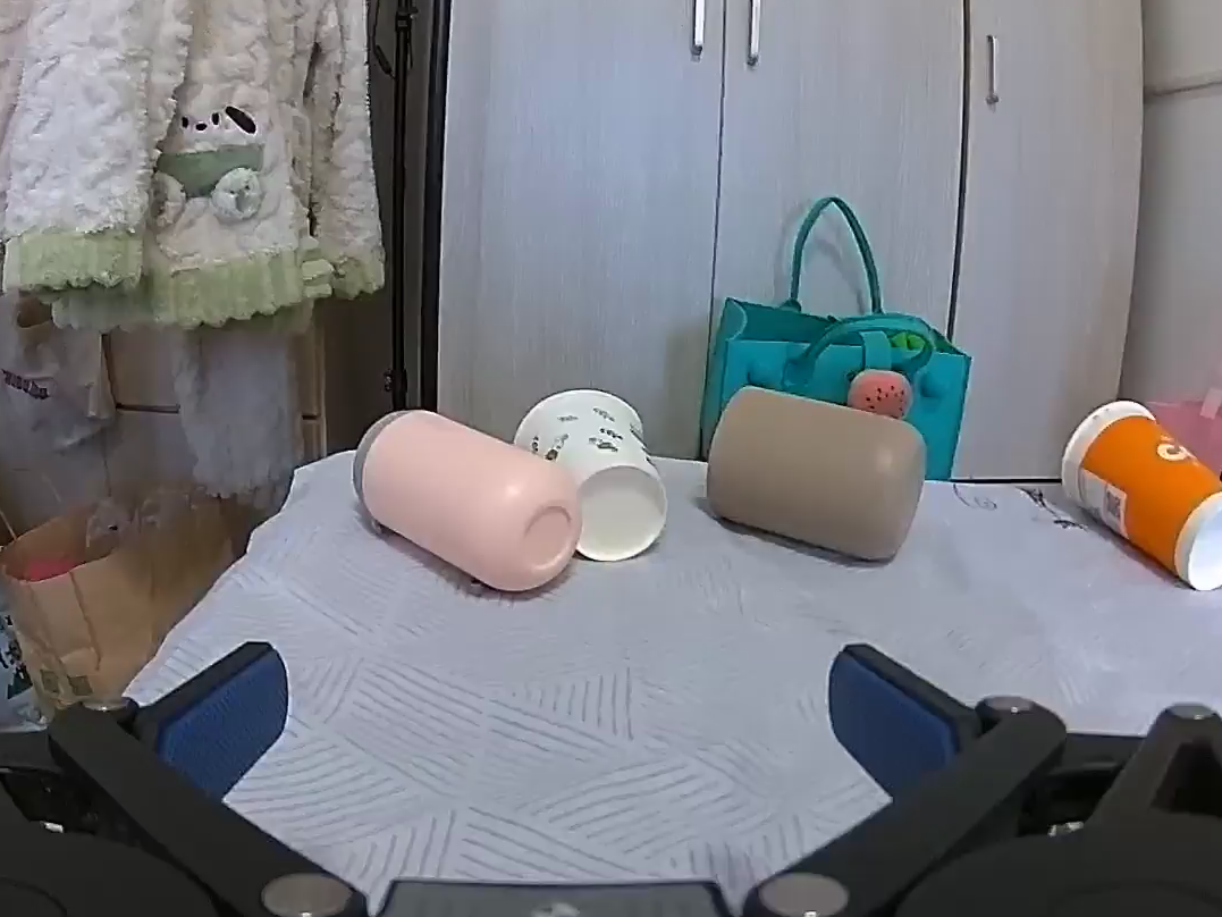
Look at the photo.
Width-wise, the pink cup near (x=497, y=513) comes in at 0.059 meters.
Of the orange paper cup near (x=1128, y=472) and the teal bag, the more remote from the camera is the teal bag.
